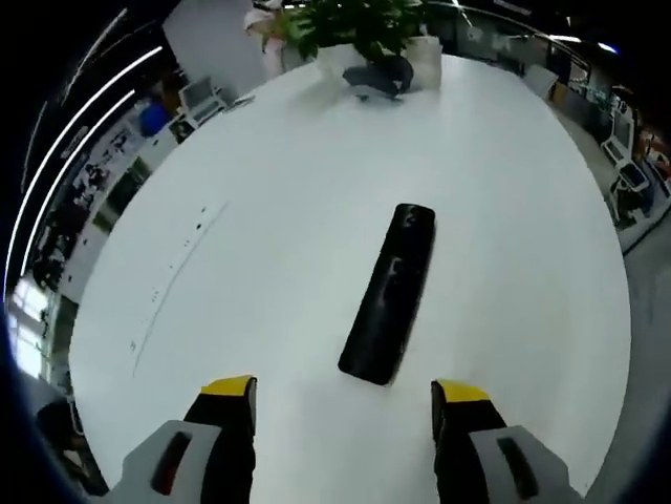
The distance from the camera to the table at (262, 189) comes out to 0.267 meters.
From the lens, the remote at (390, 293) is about 0.160 meters away.
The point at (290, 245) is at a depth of 0.215 meters.
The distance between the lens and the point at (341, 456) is 0.122 meters.
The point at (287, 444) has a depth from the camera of 0.131 meters.
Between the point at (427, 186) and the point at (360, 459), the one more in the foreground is the point at (360, 459).
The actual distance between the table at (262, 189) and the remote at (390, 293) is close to 0.219 meters.
